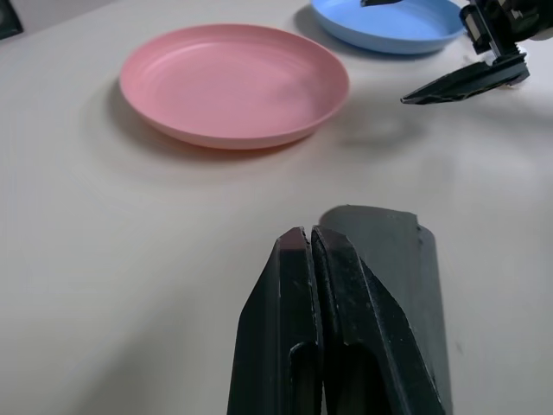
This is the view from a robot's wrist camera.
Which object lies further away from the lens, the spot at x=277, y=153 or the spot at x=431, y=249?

That would be the spot at x=277, y=153.

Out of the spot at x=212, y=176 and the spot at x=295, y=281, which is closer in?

Going with the spot at x=295, y=281.

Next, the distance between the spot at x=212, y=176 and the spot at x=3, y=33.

Roughly 324 millimetres.

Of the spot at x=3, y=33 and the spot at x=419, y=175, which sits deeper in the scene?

I'd go with the spot at x=3, y=33.

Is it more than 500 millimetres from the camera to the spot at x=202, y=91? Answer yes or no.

No

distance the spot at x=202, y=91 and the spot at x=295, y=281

About 279 millimetres.

